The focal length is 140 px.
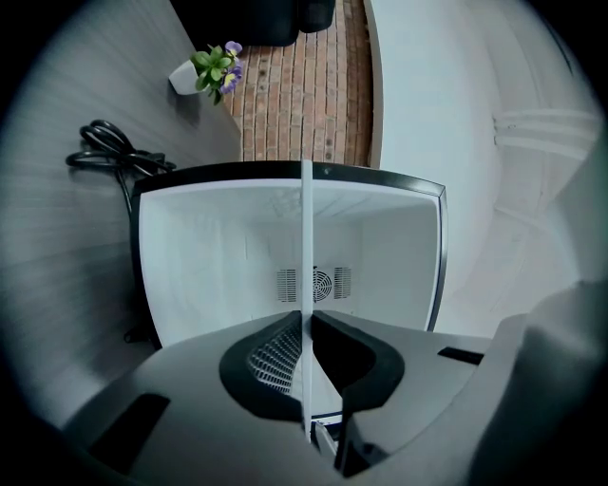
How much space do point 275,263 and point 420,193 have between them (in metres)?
0.318

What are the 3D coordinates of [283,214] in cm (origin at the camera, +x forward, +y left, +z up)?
(24.8, 3.6, 4.9)

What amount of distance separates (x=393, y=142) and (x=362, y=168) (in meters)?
0.654

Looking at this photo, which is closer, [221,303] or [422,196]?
[422,196]

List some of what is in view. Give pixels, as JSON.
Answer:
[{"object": "black cable", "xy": [115, 157]}, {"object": "shelf", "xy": [302, 249]}]

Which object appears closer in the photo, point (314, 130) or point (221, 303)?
point (221, 303)

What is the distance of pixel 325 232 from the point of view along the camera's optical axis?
35.3cm

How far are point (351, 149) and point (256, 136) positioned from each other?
1.567 ft

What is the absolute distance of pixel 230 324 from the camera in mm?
327

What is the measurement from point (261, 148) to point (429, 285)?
30.53 inches

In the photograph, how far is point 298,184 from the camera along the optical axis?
140 mm

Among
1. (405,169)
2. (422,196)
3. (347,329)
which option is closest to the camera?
(347,329)

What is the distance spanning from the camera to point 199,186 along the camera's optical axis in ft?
0.421

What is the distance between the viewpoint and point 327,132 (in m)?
0.599

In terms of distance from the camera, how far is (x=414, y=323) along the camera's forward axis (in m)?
0.185

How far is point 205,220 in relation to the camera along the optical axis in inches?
10.17

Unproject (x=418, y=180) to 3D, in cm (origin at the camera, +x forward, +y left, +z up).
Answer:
(15.4, -15.4, 8.2)

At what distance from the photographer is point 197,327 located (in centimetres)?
19.7
